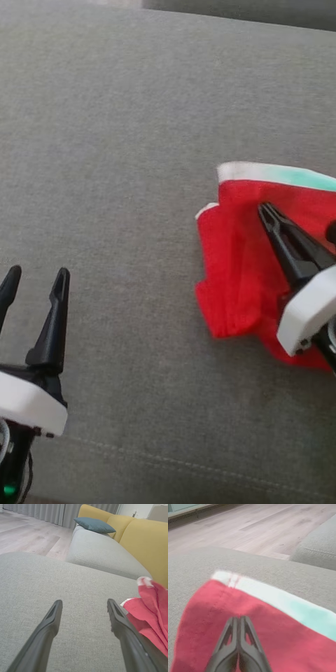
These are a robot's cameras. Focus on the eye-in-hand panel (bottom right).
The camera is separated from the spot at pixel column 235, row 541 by 162 centimeters.
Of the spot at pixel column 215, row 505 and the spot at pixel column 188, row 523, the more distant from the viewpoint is the spot at pixel column 215, row 505.
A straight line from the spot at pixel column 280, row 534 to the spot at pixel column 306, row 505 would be 124 centimeters long.
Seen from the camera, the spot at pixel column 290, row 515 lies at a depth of 221 centimeters.
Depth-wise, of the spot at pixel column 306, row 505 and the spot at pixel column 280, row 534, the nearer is the spot at pixel column 280, row 534.
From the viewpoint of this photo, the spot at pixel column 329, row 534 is 55 centimeters away.
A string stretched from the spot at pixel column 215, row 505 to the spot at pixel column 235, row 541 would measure 167 centimeters.
